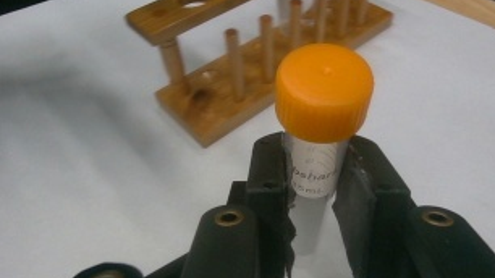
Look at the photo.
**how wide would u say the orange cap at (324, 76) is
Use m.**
roughly 0.016 metres

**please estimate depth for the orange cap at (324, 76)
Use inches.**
roughly 2.4 inches

